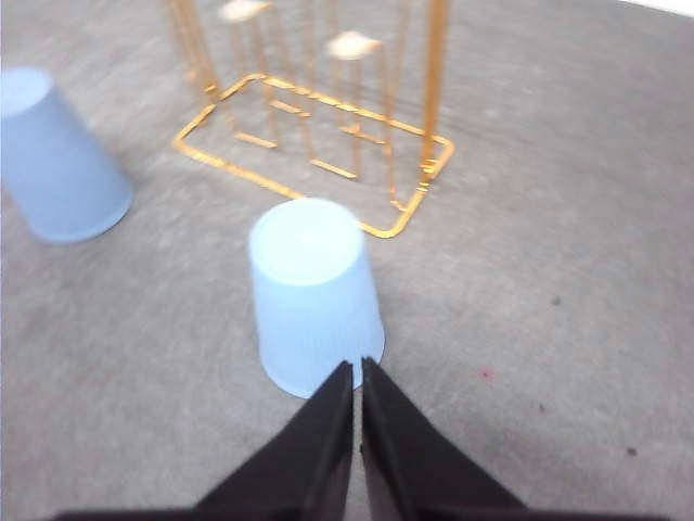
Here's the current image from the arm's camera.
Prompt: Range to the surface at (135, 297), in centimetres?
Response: 35.0 centimetres.

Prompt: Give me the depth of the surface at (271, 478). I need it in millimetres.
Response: 74 millimetres.

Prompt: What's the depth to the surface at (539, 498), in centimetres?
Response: 26.9 centimetres.

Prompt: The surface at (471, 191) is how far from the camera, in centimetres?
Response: 40.8 centimetres.

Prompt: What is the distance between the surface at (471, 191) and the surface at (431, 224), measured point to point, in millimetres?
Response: 51 millimetres.

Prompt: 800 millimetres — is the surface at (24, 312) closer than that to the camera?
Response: Yes.

